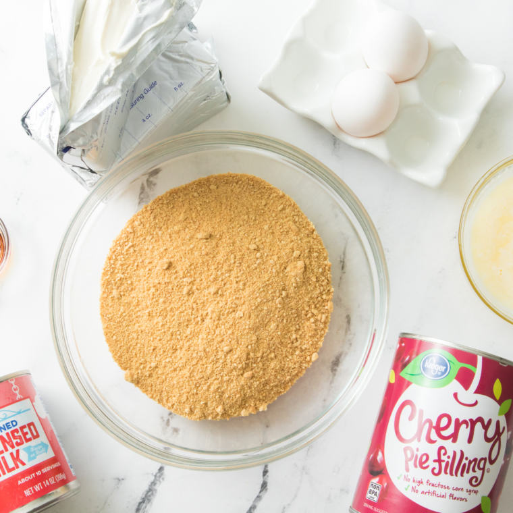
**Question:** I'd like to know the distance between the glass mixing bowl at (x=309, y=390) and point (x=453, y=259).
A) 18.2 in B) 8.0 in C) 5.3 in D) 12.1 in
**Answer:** C

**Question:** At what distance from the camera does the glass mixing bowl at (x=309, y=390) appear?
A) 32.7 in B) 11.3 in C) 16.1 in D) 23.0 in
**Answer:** C

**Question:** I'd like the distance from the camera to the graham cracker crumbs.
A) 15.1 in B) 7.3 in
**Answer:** A

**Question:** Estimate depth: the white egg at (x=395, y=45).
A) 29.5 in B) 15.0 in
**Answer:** B

